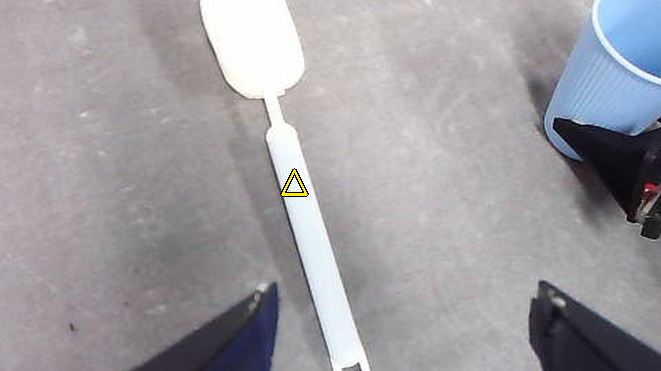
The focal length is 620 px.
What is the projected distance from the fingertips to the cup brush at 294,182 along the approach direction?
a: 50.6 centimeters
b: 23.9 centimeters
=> b
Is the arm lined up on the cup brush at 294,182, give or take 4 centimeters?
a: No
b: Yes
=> a
